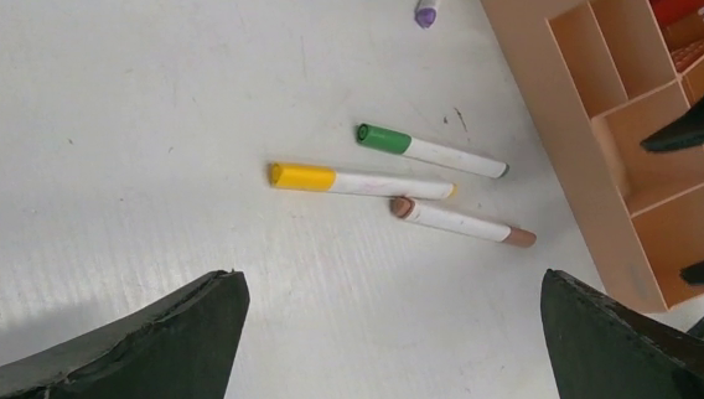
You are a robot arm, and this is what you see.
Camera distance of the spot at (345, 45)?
Around 316 mm
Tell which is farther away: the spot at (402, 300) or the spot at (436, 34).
The spot at (436, 34)
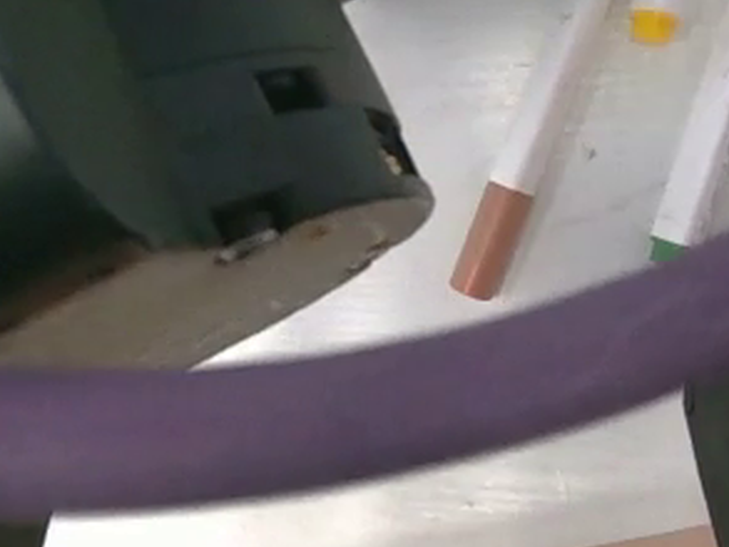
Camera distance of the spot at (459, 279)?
Around 284 mm
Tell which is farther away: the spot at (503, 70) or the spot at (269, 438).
The spot at (503, 70)
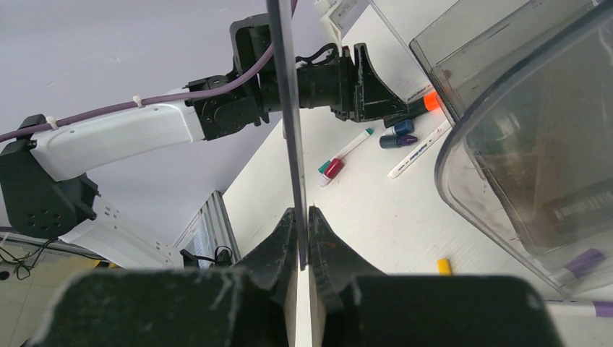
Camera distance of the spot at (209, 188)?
Around 866 mm
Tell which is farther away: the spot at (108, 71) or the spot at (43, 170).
The spot at (108, 71)
